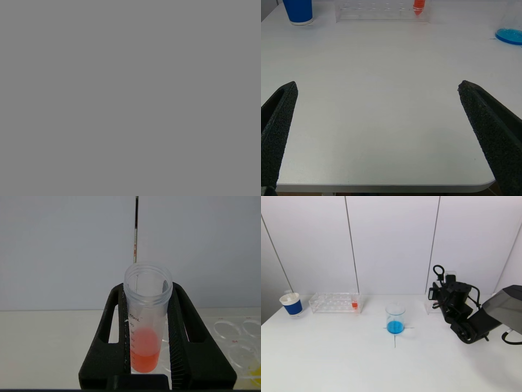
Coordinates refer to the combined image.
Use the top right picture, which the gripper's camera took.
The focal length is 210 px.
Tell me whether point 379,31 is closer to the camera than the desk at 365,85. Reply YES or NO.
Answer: NO
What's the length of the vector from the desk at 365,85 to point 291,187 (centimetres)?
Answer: 17.9 centimetres
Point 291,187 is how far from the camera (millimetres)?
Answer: Estimated at 202 millimetres.
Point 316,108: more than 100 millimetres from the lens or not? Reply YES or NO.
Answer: YES
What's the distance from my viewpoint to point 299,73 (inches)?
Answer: Maybe 13.2 inches.
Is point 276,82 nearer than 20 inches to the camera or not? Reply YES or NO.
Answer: YES
